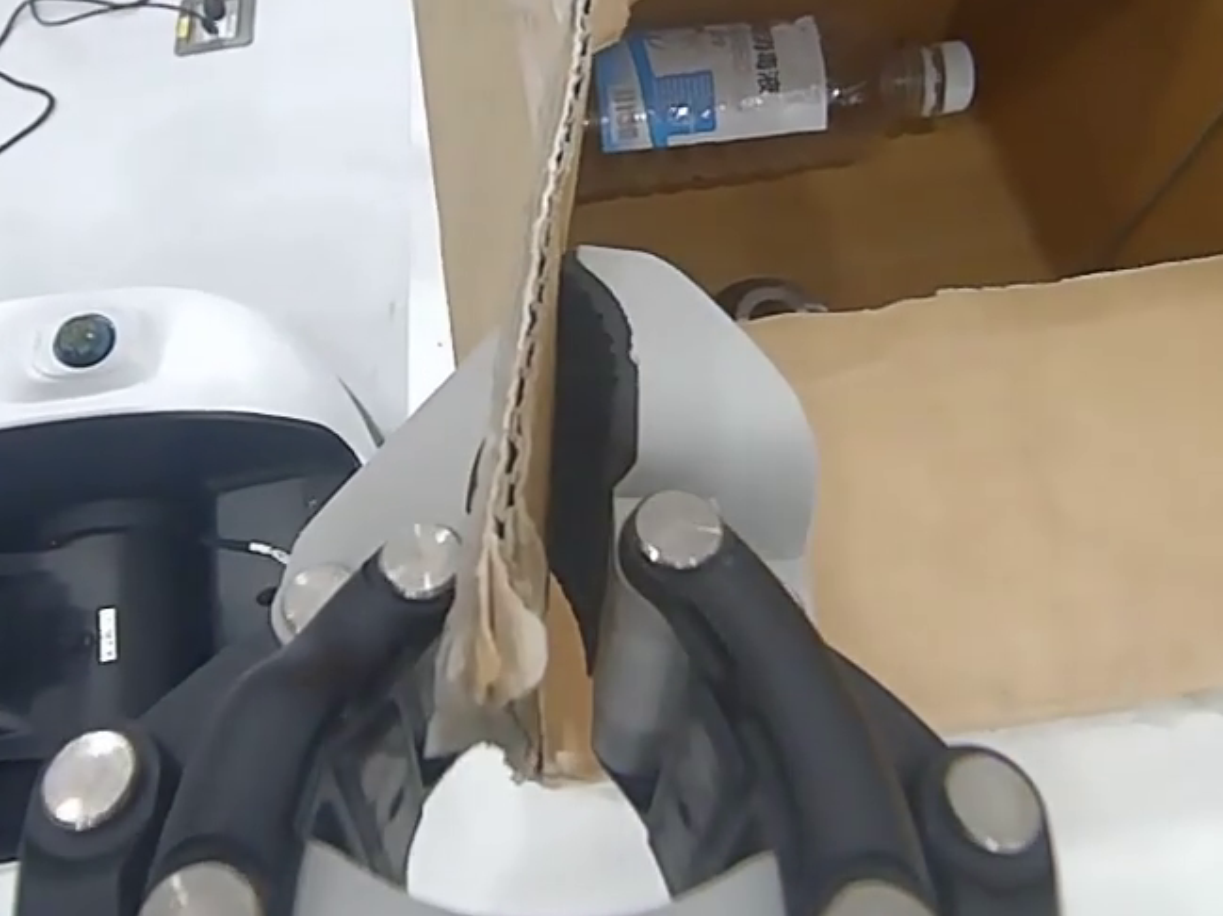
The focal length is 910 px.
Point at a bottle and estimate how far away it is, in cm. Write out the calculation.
Pixel: (675, 85)
Edge pixels: (778, 23), (786, 134)
Span in the image = √((786 − 778)² + (134 − 23)²) = 111 px
Actual span ≈ 4.7 cm
Depth = focal length × actual span / span in the image = 910 × 4.7 / 111 = 38.5 cm
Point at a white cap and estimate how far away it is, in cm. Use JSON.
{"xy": [950, 57], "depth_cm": 37.3}
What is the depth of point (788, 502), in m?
0.097
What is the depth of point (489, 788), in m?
0.319
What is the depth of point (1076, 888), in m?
0.284
